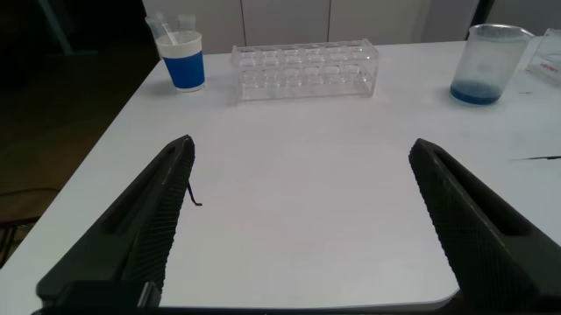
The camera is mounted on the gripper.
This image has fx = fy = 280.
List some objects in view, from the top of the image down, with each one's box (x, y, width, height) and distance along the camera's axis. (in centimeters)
1. clear plastic beaker: [450, 24, 84, 81], 39.7 cm
2. blue and white paper cup: [156, 31, 49, 61], 48.3 cm
3. clear plastic container: [231, 39, 147, 63], 46.4 cm

